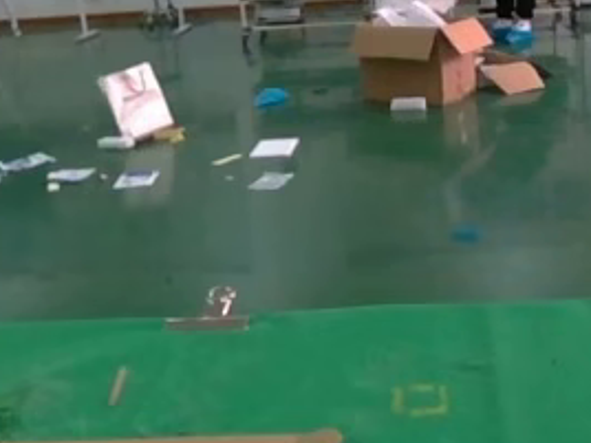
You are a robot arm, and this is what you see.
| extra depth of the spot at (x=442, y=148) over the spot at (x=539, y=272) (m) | 1.20 |
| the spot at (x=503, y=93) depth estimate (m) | 4.64 |
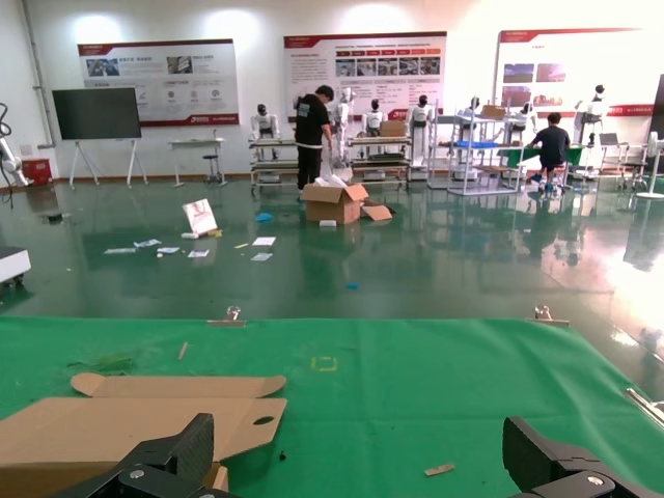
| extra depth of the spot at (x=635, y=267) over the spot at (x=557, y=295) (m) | 0.54 |
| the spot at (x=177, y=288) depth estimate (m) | 2.90 |
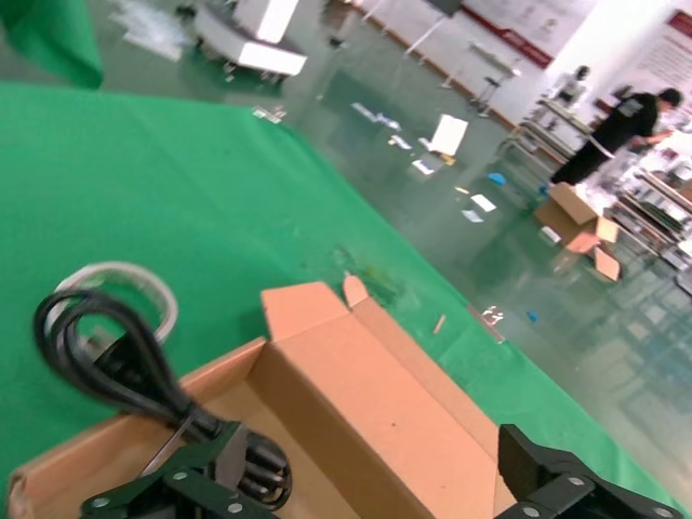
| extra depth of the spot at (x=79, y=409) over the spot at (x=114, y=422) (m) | 0.04 |
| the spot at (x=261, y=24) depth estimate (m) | 2.57 |
